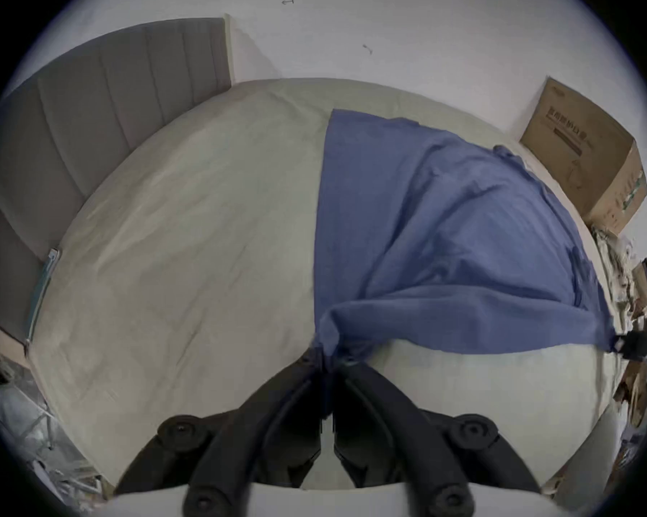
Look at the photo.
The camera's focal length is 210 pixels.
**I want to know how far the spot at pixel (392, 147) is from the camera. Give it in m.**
0.263 m

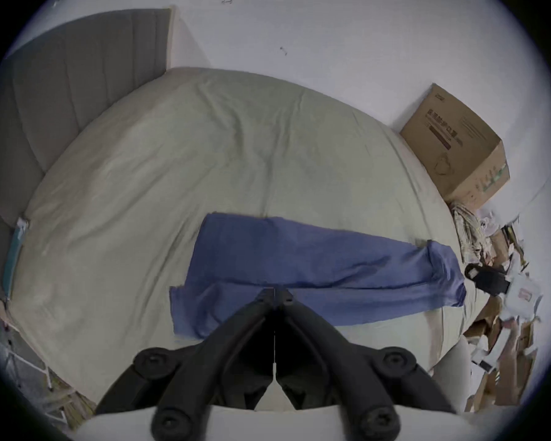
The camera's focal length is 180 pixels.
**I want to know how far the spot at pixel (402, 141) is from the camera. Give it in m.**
0.830 m

